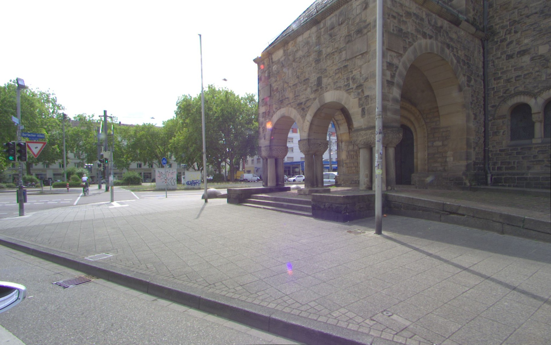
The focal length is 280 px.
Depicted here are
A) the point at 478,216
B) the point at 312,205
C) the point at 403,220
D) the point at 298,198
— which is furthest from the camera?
the point at 298,198

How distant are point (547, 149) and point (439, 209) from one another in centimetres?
736

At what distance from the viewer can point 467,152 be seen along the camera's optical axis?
36.5 feet

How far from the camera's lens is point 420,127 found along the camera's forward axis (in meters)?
12.7

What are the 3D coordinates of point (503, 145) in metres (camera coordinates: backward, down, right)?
(-11.50, -1.29, 9.30)

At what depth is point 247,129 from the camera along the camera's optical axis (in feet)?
189

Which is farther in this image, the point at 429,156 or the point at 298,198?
the point at 429,156

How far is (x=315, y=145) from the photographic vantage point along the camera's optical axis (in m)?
11.0

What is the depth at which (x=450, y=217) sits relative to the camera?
21.5 ft

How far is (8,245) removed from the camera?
6.71m

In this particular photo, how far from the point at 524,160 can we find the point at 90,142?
276 feet

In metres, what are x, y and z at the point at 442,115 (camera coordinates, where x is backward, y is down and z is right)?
(-11.81, -2.52, 6.98)

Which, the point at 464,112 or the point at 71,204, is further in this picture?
the point at 71,204

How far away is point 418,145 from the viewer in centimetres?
1312

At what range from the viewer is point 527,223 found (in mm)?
5172

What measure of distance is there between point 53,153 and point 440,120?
272ft

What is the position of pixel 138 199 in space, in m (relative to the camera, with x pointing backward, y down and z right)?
(-19.02, 1.42, -9.26)

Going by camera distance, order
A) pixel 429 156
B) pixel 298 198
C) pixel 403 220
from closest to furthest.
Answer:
pixel 403 220 < pixel 298 198 < pixel 429 156

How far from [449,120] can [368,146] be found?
5399mm

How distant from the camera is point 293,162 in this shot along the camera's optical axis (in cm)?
7843

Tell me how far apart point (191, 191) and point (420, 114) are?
21527mm

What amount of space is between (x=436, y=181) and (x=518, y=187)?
2838mm

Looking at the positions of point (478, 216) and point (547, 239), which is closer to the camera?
point (547, 239)
